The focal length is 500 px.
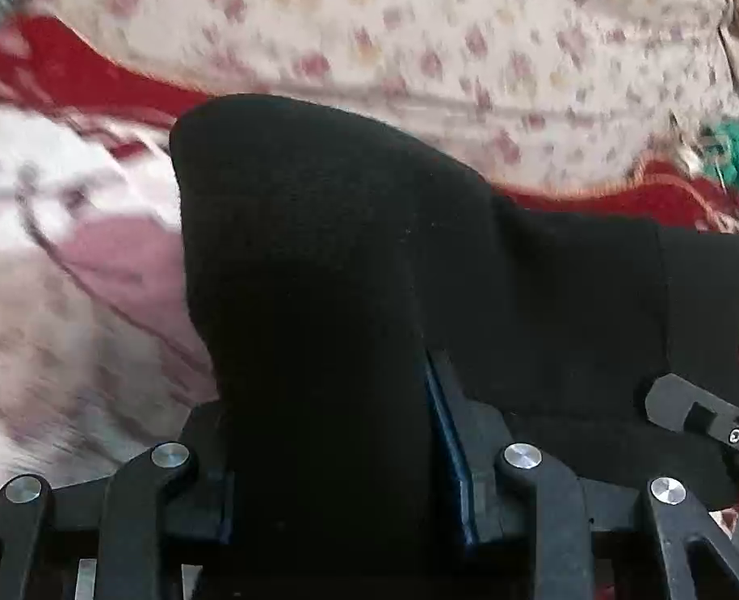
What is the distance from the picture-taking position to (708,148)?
2.034 feet

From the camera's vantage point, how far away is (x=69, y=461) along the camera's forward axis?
151 millimetres

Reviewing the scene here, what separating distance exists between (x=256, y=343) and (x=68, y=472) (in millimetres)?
115

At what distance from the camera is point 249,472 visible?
0.085 meters

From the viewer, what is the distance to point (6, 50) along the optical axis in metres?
0.246

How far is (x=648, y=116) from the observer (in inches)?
22.67

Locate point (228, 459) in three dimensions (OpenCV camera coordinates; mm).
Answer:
(-26, 30, 87)

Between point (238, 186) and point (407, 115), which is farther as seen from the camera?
point (407, 115)

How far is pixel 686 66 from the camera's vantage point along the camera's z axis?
22.98 inches

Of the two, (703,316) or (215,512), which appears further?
(703,316)

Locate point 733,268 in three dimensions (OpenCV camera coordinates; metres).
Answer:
(0.149, -0.008, 0.163)

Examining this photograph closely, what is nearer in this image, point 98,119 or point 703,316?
point 703,316

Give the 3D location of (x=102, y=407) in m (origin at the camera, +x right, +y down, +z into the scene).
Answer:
(-0.102, 0.044, 0.170)

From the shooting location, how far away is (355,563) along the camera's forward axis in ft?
0.267

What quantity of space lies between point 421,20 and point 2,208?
1.333 ft

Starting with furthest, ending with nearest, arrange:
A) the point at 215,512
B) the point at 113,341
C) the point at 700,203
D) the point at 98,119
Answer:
1. the point at 700,203
2. the point at 98,119
3. the point at 113,341
4. the point at 215,512

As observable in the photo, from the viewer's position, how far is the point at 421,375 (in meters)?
0.104

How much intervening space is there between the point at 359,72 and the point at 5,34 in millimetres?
313

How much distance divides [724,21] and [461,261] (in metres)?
0.810

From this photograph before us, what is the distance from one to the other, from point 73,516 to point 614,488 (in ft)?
0.318

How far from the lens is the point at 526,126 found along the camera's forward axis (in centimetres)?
51.7

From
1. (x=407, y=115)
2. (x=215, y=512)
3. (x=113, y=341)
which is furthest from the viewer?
(x=407, y=115)

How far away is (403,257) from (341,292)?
19 millimetres
